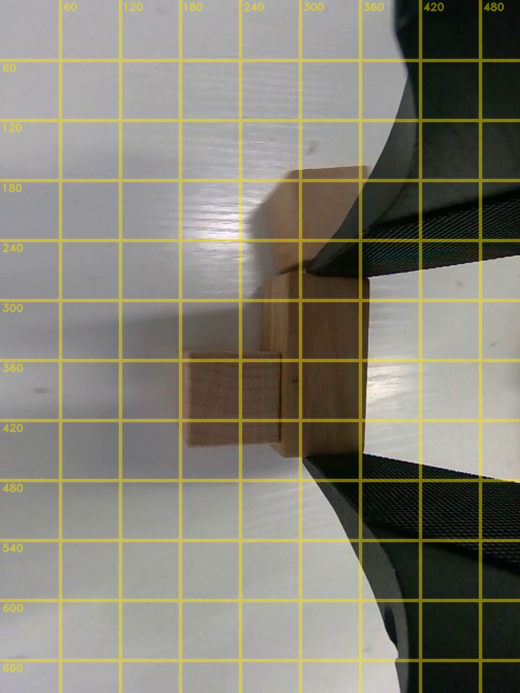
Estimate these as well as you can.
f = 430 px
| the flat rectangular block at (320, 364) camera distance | 136 mm |
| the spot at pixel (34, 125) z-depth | 140 mm |
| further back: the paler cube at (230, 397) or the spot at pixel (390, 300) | the spot at pixel (390, 300) |
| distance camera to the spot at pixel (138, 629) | 150 mm |
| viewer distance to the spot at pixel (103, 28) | 146 mm |
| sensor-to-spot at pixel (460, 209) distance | 68 mm |
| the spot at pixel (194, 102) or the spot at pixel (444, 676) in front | the spot at pixel (444, 676) |
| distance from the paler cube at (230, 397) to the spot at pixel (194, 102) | 110 mm |
